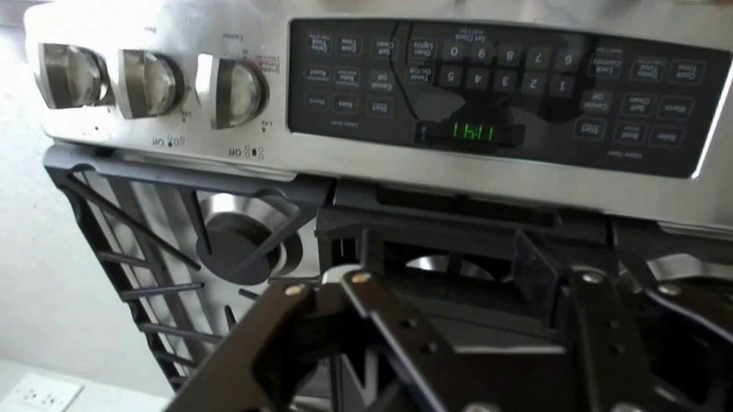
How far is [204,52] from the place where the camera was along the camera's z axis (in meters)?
0.325

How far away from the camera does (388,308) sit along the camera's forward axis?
10.2 cm

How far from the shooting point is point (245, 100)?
0.315 m

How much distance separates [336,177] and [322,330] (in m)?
0.258

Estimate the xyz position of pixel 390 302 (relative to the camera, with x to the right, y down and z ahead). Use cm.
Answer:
(0.5, 2.4, 10.4)

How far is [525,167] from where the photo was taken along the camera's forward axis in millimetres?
310

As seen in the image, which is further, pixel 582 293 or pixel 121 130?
pixel 121 130

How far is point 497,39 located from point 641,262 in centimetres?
19.0

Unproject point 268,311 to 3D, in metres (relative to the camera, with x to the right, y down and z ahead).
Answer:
(-0.027, 0.027, 0.111)

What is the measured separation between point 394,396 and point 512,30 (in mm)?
273

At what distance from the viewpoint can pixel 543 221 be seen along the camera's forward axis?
322 millimetres

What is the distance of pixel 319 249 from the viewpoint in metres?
0.318

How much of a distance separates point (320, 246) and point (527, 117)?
178 mm

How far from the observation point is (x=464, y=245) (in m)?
0.307

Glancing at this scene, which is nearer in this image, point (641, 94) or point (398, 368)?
point (398, 368)

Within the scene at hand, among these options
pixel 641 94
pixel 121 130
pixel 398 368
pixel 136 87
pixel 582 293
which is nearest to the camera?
pixel 398 368

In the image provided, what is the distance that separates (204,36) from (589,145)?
11.63 inches

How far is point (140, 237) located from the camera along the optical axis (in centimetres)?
49.2

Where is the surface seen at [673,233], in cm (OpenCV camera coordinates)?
(22.1, 1.9, 30.6)

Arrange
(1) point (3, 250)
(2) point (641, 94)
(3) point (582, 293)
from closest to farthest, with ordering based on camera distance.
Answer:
1. (3) point (582, 293)
2. (2) point (641, 94)
3. (1) point (3, 250)

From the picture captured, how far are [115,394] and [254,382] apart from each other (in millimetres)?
973

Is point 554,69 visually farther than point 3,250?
No

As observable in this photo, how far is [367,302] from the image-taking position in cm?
10.4
